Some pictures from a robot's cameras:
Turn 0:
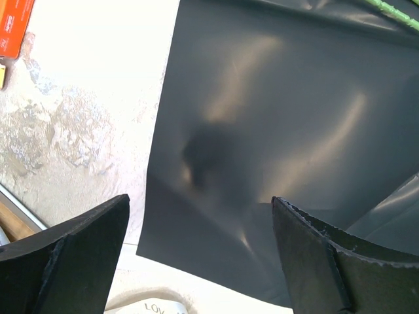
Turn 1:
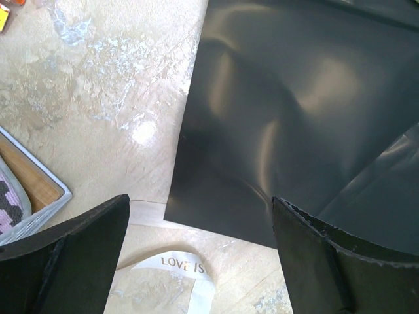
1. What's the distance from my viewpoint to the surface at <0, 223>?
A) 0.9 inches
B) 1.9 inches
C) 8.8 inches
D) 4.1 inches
C)
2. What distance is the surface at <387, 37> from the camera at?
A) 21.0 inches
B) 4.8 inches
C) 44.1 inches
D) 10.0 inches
D)
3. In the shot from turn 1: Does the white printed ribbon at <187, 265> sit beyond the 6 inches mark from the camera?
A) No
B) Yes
B)
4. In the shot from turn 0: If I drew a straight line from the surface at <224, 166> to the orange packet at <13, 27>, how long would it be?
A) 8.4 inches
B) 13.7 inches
A)
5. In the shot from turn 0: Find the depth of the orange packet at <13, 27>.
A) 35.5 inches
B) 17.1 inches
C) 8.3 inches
C)
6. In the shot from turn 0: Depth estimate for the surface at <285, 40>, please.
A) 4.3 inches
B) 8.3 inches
B)
